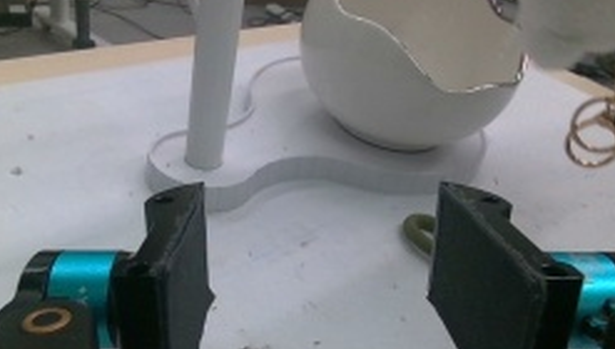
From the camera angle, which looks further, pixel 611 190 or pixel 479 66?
pixel 611 190

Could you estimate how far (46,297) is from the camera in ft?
0.243

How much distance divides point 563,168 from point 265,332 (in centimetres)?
28.8

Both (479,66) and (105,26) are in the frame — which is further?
(105,26)

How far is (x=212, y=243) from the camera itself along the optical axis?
25.5 centimetres

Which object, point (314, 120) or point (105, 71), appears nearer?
point (314, 120)

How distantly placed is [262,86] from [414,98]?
4.99 inches

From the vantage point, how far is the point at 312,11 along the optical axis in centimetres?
31.8

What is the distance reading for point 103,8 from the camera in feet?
7.140

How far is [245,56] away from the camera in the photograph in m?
0.445

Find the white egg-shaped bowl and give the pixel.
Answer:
(419, 46)

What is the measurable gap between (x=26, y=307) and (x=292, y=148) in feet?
0.829

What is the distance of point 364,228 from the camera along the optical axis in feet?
0.959

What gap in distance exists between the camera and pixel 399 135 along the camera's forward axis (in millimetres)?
321

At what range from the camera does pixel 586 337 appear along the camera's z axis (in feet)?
0.269

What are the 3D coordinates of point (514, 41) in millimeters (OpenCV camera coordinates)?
(125, -80, 346)

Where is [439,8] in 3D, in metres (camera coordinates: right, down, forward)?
(0.087, -0.109, 0.376)

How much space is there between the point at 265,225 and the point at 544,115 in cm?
31.9
